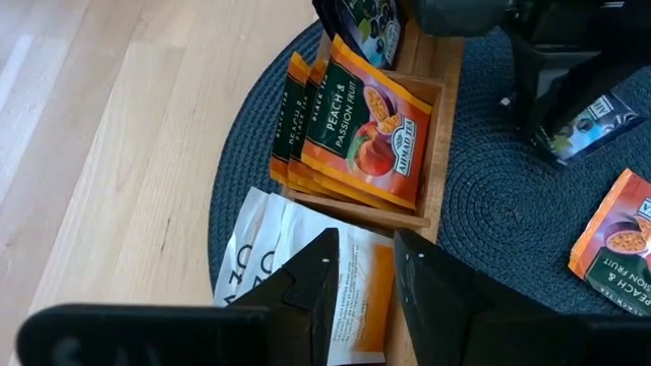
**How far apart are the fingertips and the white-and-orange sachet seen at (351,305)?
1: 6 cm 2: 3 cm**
1

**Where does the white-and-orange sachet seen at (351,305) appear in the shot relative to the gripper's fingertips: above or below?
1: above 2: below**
2

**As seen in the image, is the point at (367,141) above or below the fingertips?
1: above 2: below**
1

